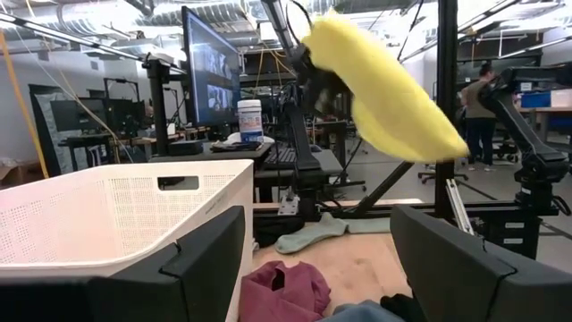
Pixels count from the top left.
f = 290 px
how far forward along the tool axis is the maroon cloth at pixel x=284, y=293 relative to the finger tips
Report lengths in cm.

Approximately 22.9 cm

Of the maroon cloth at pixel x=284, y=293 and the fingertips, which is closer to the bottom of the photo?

The maroon cloth at pixel x=284, y=293

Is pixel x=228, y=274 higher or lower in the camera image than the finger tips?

Lower

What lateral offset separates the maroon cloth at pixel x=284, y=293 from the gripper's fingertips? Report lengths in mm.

Left by 17 mm

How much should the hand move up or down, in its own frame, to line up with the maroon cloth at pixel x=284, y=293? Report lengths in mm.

Down by 261 mm

